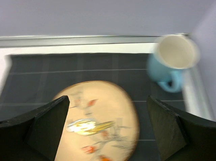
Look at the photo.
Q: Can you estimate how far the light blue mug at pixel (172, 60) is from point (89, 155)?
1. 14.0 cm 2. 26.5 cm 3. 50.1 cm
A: 2
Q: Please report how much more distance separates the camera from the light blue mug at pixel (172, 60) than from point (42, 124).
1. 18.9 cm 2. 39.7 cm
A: 1
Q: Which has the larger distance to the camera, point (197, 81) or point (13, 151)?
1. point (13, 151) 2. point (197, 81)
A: 2
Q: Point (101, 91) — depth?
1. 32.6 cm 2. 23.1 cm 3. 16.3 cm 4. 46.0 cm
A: 1
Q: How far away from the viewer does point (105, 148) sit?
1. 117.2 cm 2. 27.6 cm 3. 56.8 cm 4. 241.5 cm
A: 2
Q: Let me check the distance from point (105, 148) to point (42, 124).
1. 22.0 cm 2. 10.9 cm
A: 1
